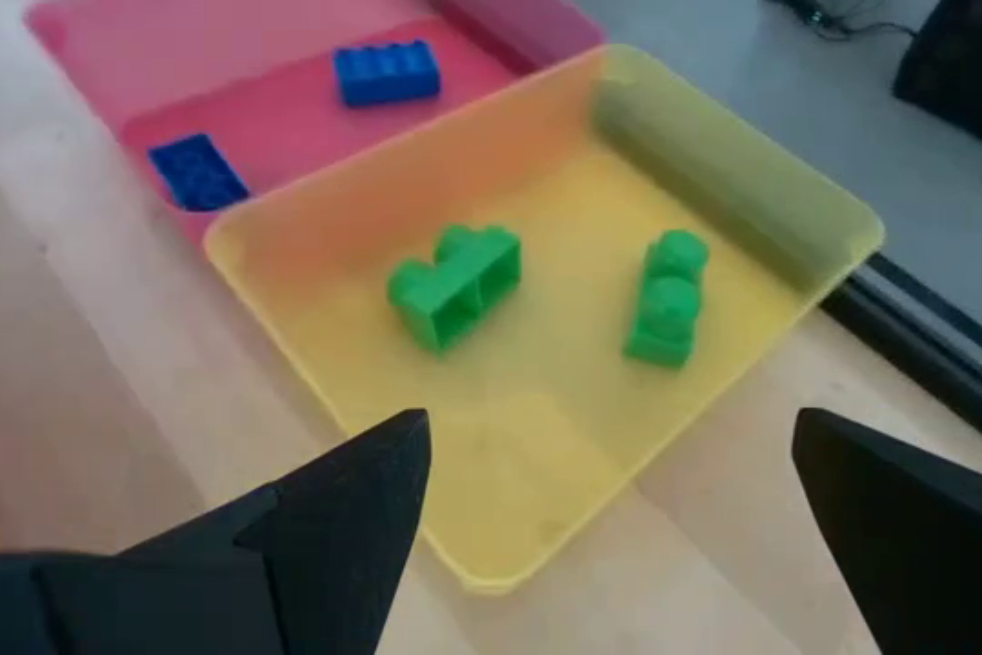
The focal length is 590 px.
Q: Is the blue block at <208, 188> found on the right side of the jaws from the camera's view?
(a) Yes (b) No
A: b
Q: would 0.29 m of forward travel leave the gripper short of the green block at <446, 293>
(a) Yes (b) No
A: b
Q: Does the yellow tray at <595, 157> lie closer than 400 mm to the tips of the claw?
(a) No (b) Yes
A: b
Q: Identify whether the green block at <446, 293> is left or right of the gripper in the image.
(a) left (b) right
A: a
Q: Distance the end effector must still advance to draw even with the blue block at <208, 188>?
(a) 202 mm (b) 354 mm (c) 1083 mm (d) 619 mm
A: a
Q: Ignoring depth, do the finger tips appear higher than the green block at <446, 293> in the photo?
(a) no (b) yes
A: a
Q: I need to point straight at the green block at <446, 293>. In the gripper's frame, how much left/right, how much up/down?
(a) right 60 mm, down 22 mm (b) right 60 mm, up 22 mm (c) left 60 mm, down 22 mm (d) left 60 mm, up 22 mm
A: c
